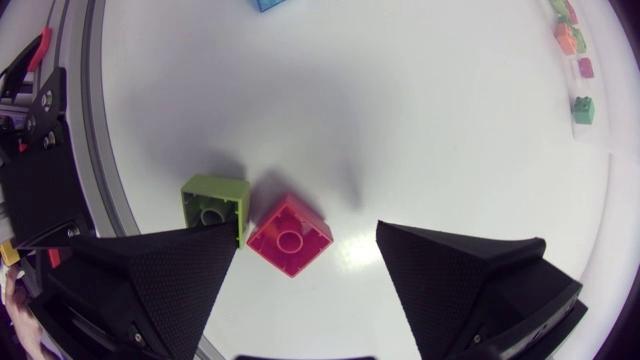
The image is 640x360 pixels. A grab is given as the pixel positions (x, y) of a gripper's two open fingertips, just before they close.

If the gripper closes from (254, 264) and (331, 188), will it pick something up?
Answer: Yes

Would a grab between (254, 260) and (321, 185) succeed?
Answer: Yes

